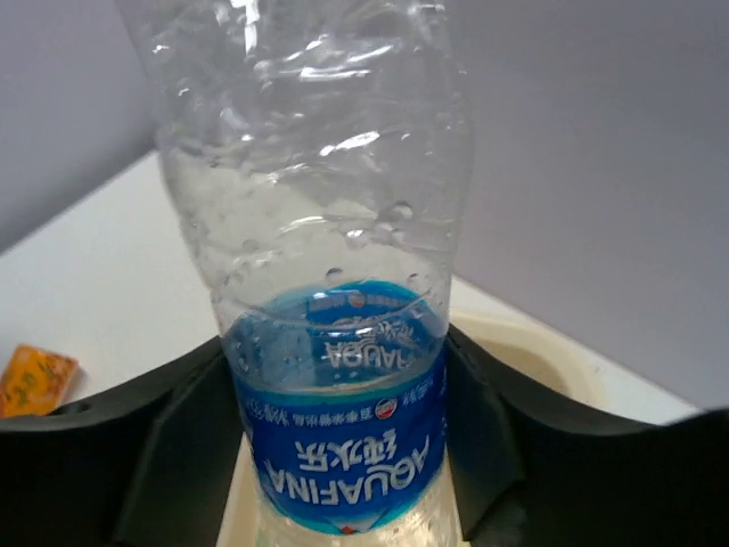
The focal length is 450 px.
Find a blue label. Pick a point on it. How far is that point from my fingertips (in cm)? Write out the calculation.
Where the fingertips would meet: at (345, 330), depth ≈ 14.9 cm
Blue label: at (345, 462), depth ≈ 10.0 cm
Ahead = object depth − fingertip depth = 10.0 − 14.9 = -4.9 cm
Right of the fingertips ≈ 0.2 cm
Down from the fingertips ≈ 2.4 cm
Distance = √(ahead² + right² + down²) = √((-4.9)² + 0.2² + 2.4²) = 5.5 cm
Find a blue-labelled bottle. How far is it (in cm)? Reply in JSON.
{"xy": [330, 352], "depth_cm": 10.3}
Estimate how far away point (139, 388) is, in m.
0.088
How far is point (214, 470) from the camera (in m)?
0.106
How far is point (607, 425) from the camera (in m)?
0.064
